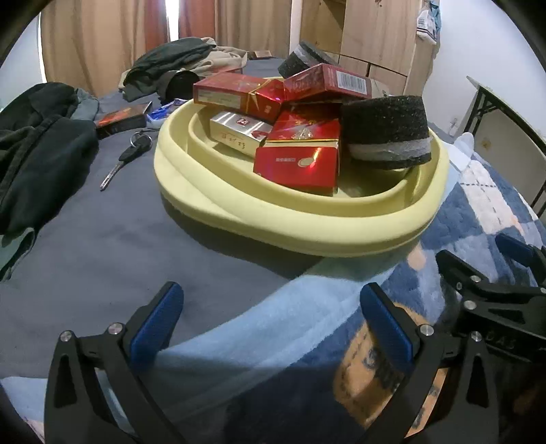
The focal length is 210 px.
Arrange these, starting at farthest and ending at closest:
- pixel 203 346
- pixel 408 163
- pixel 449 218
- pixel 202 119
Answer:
pixel 202 119, pixel 449 218, pixel 408 163, pixel 203 346

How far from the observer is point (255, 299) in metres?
0.109

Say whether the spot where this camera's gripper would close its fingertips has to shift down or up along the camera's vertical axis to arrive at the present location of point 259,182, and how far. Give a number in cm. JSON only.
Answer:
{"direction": "up", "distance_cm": 5.8}

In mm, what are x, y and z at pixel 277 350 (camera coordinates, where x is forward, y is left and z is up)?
(84, -4, -57)

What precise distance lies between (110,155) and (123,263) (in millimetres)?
157

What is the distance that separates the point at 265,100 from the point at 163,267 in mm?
141

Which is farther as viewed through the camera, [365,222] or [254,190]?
[254,190]

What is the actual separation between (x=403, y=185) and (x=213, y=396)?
0.170 meters

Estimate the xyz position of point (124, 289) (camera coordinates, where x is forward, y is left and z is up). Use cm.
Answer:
(10.3, 9.0, -4.0)

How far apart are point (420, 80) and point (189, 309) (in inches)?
83.76

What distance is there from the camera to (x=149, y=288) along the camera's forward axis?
10.6 cm

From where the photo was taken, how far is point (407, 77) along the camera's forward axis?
1061mm

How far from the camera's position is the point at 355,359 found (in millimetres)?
81

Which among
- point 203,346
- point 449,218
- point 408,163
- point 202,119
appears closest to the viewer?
point 203,346

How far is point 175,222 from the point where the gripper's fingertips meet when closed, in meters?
0.075

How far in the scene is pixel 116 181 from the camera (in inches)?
6.35

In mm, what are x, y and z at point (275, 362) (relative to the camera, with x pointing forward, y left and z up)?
(81, -3, -62)

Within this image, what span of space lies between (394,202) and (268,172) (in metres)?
0.086

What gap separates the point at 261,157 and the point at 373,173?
0.092 m

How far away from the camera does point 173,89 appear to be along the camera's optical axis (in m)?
0.244

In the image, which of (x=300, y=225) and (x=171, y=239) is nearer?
(x=300, y=225)

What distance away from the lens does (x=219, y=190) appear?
100mm

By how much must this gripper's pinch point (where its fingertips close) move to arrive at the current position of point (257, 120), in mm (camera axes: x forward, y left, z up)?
(26, 9, 119)

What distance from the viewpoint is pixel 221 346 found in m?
0.081

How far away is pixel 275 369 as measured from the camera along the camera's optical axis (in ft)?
0.260

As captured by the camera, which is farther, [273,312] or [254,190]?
[254,190]

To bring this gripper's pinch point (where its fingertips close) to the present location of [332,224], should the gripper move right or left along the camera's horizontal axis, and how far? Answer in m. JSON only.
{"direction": "right", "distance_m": 0.027}
